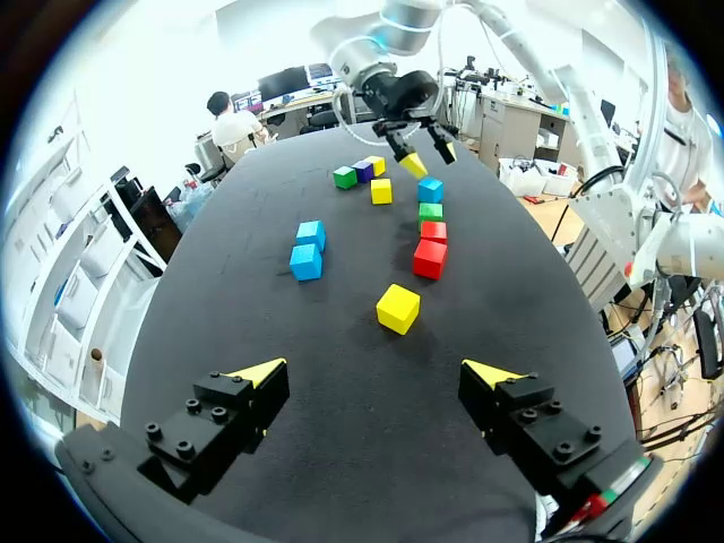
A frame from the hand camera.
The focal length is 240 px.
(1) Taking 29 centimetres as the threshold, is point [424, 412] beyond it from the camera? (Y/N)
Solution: N
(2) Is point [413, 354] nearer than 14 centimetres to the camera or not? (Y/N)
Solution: N
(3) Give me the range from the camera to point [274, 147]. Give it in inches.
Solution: 26.4 inches
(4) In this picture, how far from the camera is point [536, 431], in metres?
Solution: 0.047 metres
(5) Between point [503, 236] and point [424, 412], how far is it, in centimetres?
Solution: 25.5 centimetres
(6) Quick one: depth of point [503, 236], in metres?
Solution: 0.299 metres
